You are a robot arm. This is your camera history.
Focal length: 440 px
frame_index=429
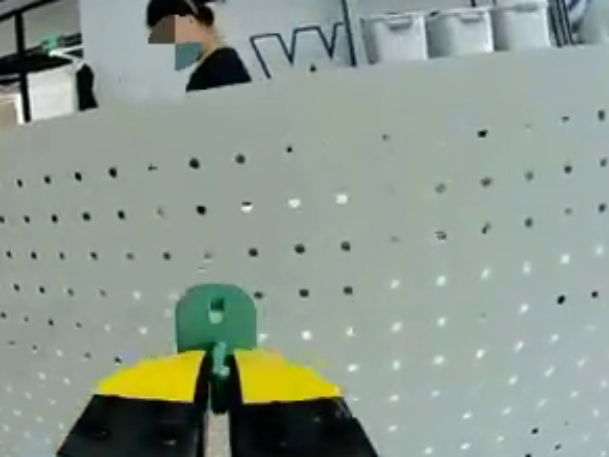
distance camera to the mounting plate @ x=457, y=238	9.0 inches
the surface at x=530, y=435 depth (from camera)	10.3 inches
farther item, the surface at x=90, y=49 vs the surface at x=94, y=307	the surface at x=90, y=49
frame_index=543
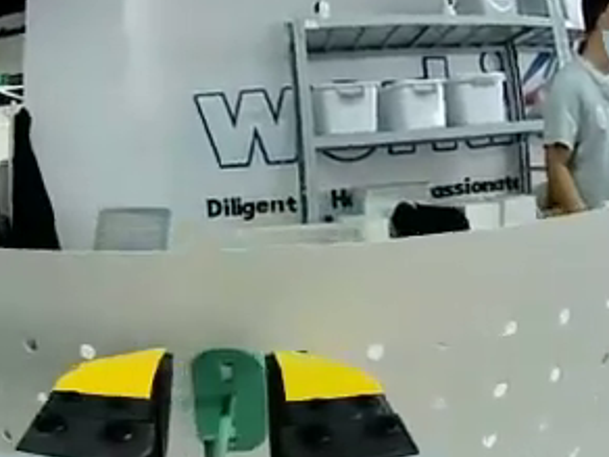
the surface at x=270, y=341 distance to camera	5.7 inches
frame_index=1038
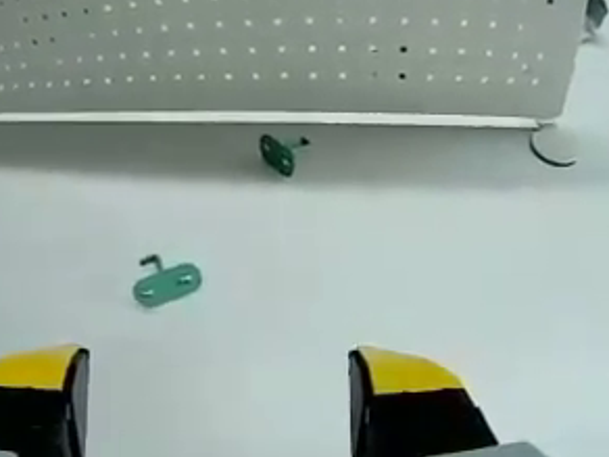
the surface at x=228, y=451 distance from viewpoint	8.5 inches
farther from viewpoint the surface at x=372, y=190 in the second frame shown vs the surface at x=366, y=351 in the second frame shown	the surface at x=372, y=190 in the second frame shown
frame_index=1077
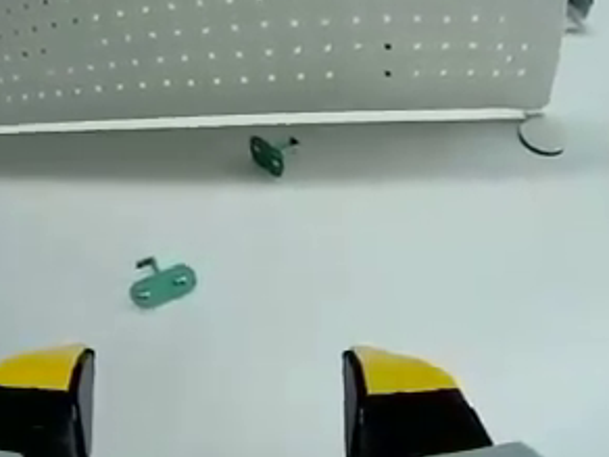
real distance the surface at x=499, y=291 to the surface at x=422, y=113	7.6 inches
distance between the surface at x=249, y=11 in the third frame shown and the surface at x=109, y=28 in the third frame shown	5.3 inches
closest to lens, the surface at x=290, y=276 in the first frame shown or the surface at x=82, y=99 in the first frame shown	the surface at x=290, y=276 in the first frame shown
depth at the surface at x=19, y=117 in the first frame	130.5 inches
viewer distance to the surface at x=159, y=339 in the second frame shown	5.7 inches
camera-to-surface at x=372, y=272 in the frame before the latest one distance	11.5 inches
